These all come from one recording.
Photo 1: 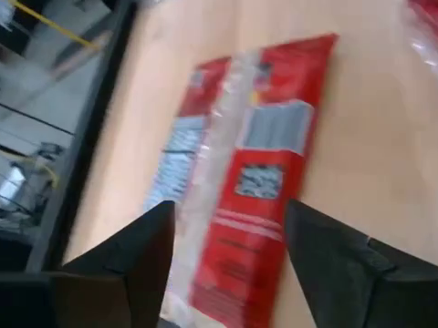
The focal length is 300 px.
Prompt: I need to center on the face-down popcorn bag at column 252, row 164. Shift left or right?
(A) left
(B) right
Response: B

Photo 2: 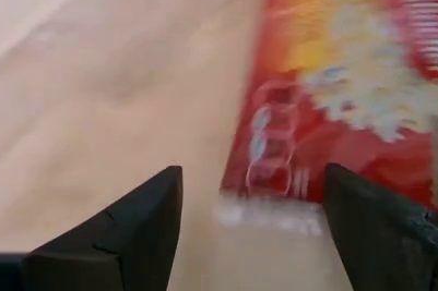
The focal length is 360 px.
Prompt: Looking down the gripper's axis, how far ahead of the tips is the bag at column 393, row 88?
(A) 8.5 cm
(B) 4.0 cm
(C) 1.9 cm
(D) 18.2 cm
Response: C

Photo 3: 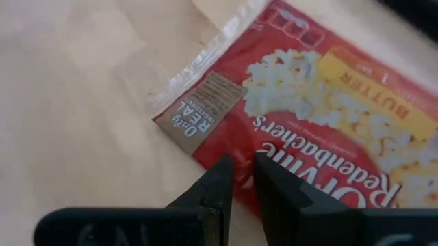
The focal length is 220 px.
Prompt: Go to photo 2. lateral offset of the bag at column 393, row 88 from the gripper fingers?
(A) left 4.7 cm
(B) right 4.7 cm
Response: B

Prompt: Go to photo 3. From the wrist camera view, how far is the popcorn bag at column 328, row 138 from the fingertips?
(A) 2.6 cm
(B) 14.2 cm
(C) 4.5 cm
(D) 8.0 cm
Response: C

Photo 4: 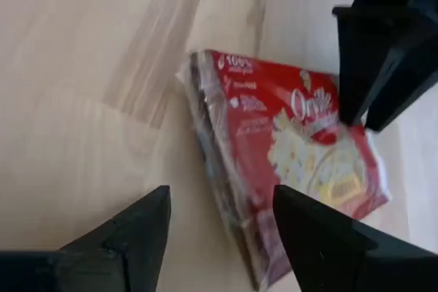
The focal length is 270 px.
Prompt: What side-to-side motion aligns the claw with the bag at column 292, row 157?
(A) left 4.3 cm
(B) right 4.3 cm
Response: B

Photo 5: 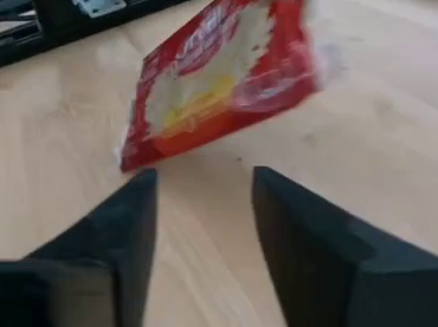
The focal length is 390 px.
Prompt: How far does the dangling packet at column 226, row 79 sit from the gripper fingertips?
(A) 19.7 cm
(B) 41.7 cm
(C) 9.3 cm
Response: C

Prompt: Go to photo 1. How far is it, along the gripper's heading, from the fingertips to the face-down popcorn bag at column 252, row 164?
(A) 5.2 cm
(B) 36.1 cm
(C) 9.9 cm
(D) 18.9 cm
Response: A

